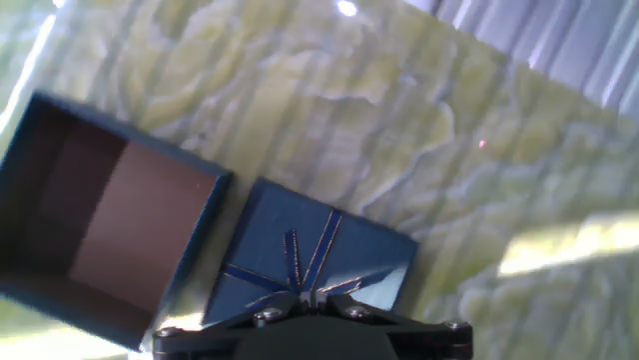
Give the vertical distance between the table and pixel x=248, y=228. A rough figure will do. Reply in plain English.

Its height is 0.02 m.

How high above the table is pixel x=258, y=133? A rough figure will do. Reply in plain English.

It's 0.00 m up.

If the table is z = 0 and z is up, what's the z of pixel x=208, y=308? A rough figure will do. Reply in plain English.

It's 0.02 m up.

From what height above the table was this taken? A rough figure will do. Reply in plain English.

It's 0.41 m up.

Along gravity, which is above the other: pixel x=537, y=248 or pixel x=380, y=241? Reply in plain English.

Pixel x=380, y=241 is higher.

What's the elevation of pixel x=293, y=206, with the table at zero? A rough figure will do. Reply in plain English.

It's 0.02 m up.

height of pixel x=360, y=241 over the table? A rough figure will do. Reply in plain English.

It's 0.02 m up.

